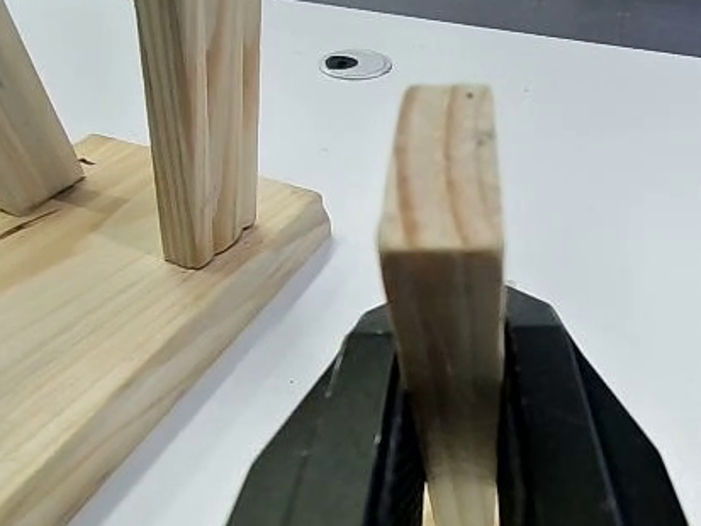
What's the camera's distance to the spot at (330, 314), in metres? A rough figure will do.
0.22 m.
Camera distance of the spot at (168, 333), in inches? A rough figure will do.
8 in.
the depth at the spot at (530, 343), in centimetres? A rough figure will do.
7 cm.
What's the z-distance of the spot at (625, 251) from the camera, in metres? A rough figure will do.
0.23 m.
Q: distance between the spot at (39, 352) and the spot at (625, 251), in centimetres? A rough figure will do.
24 cm.
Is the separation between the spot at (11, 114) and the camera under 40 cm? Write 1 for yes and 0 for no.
1
